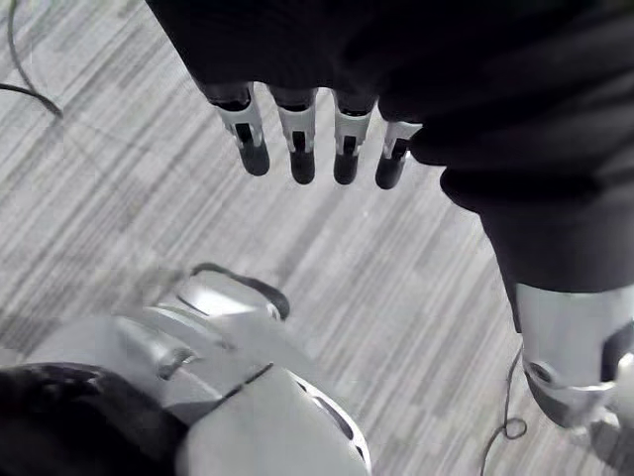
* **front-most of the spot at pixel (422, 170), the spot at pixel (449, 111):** the spot at pixel (449, 111)
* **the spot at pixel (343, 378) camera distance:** 0.59 metres
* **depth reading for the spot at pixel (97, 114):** 0.49 metres
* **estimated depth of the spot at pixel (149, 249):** 0.50 metres
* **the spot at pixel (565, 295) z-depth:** 0.08 metres
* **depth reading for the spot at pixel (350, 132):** 0.15 metres
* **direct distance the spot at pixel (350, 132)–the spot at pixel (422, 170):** 0.52 metres
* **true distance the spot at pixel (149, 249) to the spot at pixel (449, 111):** 0.54 metres
